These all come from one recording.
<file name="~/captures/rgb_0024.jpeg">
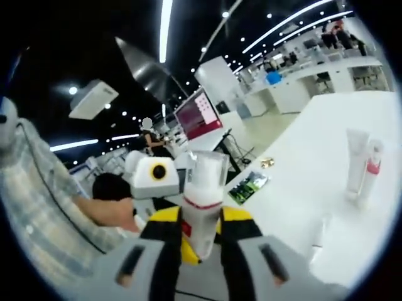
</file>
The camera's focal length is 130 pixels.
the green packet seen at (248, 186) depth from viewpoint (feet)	1.5
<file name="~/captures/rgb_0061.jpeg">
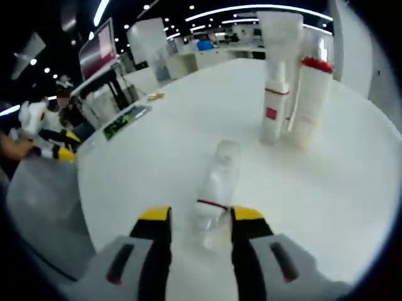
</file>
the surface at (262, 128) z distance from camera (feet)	0.6
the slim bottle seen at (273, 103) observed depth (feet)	0.4
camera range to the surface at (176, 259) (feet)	0.3
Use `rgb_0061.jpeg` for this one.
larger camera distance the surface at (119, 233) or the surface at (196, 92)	surface at (196, 92)
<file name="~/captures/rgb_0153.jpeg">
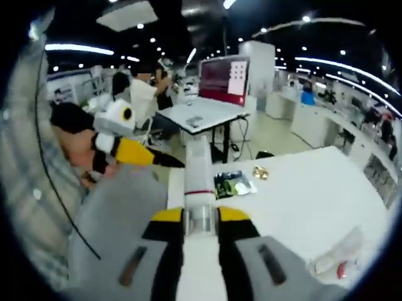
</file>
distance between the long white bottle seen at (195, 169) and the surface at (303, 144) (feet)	9.1
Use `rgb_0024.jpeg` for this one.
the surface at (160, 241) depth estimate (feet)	0.2
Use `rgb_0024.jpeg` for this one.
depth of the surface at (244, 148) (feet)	7.1
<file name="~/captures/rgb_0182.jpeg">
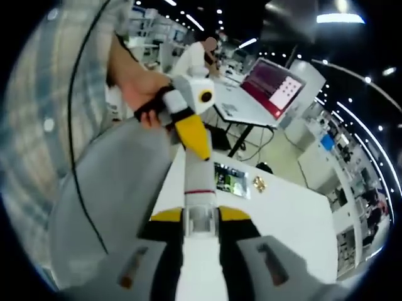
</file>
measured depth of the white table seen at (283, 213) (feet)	1.3
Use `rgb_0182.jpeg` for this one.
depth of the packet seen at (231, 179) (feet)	1.4
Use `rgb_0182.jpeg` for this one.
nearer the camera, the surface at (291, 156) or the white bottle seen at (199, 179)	white bottle seen at (199, 179)
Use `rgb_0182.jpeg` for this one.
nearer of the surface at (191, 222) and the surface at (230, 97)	surface at (191, 222)
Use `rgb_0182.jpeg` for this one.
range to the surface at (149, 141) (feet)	1.0
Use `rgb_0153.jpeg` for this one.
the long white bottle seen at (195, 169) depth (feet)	0.4
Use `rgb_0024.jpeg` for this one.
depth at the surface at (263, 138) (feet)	7.6
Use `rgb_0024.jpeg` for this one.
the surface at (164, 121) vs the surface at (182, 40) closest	surface at (182, 40)
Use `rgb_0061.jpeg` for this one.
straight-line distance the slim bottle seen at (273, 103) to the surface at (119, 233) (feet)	0.8
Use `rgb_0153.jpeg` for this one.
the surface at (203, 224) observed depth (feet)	0.3
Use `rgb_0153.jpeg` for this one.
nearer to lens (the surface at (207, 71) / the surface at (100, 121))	surface at (100, 121)
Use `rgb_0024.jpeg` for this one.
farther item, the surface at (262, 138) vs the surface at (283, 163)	surface at (262, 138)
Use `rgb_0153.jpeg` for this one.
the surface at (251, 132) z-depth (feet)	6.8
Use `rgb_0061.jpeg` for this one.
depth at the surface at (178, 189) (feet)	0.5
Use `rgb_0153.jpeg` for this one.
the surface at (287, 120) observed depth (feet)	10.4
